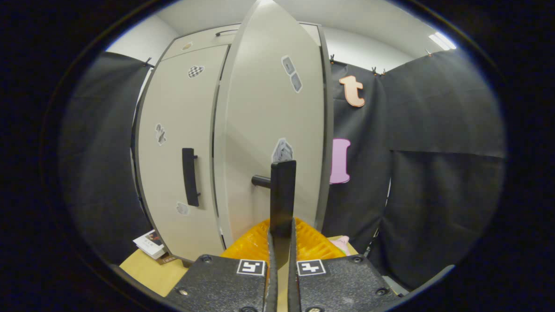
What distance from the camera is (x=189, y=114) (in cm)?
30.4

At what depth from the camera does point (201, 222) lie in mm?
334

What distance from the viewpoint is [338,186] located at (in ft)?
2.96

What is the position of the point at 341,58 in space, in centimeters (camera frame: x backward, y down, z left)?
(-89.4, -92.1, -51.7)

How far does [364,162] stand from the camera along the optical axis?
90.1 centimetres

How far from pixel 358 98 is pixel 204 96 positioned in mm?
989

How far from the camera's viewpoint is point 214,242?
1.138ft

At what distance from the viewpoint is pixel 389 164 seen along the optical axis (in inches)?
35.37

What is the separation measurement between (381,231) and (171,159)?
56.21 inches

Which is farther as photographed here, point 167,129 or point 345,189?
point 345,189

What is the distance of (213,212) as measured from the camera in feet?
1.09

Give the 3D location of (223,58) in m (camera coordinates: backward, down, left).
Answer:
(-0.305, -0.301, 0.146)

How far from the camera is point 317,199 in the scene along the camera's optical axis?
1.050 feet

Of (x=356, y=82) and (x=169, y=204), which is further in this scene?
(x=356, y=82)

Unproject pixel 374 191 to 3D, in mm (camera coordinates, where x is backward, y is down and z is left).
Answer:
(-912, 288, -718)

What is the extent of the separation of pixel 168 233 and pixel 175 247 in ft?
0.25

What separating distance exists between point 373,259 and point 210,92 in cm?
169.4

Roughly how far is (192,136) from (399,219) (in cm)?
129.2

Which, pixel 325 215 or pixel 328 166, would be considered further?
pixel 325 215

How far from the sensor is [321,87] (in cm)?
29.4

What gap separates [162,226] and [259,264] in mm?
491
